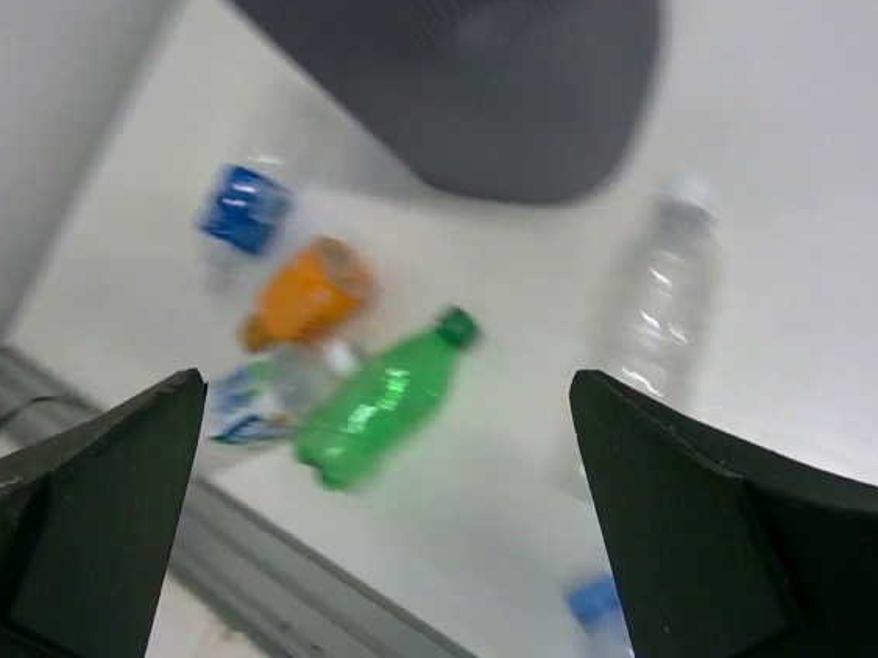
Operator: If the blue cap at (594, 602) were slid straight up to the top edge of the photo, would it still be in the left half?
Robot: no
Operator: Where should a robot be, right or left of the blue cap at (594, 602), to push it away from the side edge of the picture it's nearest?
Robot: right
